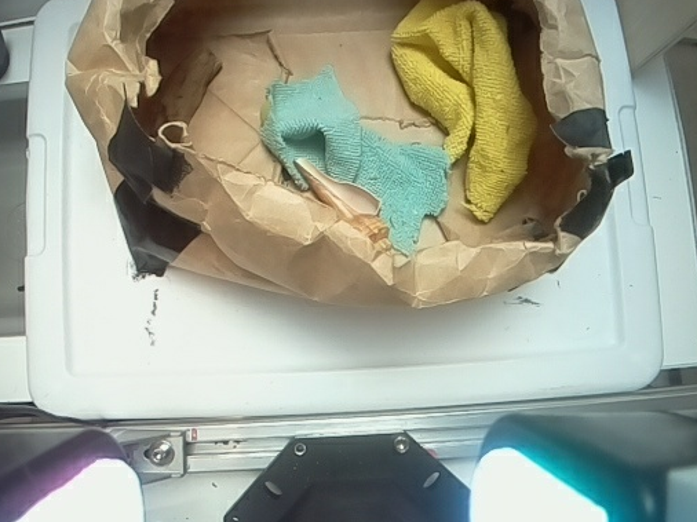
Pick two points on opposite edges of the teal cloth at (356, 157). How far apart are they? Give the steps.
True size ≈ 13.2 cm
Endpoints: (267, 91), (434, 215)
Size in pixels = sqrt((434 - 267)^2 + (215 - 91)^2) = 208 px
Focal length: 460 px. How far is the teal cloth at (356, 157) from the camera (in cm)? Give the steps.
Distance = focal length * true size / size in pixels = 460 * 13.2 / 208 = 29.2 cm
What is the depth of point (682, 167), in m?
0.283
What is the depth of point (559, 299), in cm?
28.4
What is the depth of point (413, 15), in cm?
28.1
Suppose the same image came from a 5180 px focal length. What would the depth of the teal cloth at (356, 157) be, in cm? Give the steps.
Distance = focal length * true size / size in pixels = 5180 * 13.2 / 208 = 328.7 cm
